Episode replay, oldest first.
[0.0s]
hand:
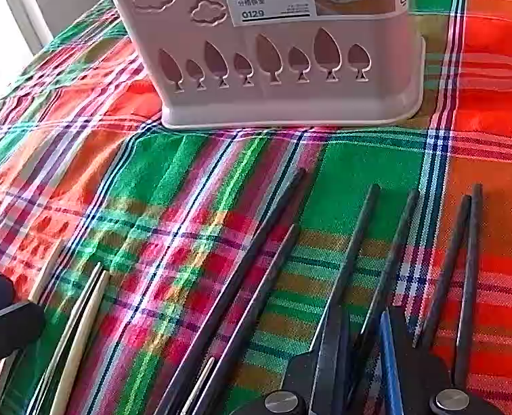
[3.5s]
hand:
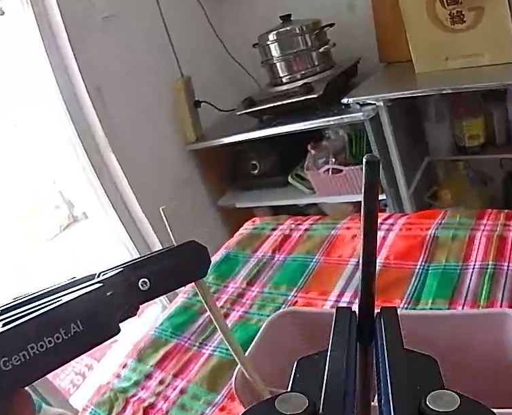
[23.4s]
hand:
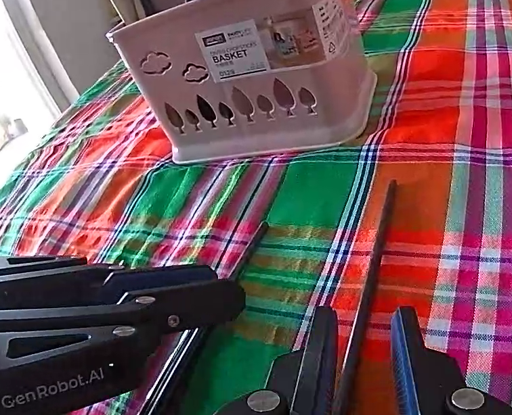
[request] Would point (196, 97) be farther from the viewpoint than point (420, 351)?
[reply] yes
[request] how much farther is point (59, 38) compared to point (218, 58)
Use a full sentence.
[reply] Point (59, 38) sits deeper in the scene than point (218, 58), by 101.7 centimetres.
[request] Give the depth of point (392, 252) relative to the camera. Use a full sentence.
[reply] Looking through the camera, point (392, 252) is about 17.3 centimetres away.
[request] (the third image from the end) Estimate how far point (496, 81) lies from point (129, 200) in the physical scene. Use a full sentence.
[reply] distance from point (129, 200) to point (496, 81) is roughly 19.5 centimetres
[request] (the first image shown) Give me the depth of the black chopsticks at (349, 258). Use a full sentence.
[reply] The range from the camera to the black chopsticks at (349, 258) is 14.2 centimetres.
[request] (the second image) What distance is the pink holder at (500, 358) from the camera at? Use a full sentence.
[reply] Relative to the camera, the pink holder at (500, 358) sits at a depth of 17.5 centimetres.
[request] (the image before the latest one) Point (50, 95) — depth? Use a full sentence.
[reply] As far as I can tell, point (50, 95) is 126.4 centimetres from the camera.
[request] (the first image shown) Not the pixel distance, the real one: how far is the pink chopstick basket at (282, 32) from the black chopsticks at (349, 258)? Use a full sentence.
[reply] The pink chopstick basket at (282, 32) and the black chopsticks at (349, 258) are 10.0 centimetres apart.
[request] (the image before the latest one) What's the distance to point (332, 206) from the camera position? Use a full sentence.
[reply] Along the camera's viewing axis, point (332, 206) is 146.4 centimetres out.
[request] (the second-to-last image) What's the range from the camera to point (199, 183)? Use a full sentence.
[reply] As far as I can tell, point (199, 183) is 156.1 centimetres from the camera.
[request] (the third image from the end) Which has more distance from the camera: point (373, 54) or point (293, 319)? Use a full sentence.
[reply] Comparing point (373, 54) and point (293, 319), the more distant object is point (373, 54).
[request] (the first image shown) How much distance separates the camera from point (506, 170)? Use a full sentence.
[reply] Seen from the camera, point (506, 170) lies at a depth of 14.2 centimetres.
